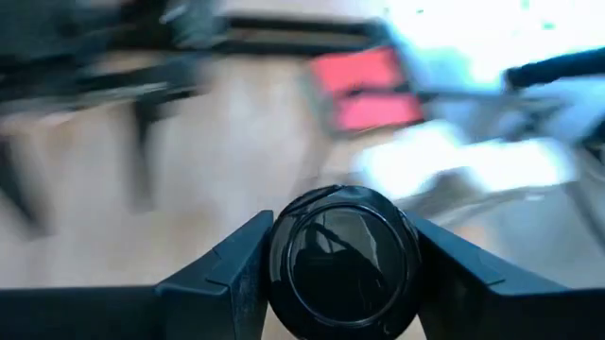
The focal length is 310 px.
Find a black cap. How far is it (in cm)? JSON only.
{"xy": [342, 260], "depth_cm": 7.8}
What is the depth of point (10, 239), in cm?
27.6
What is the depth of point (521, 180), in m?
0.232
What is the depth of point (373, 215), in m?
0.082
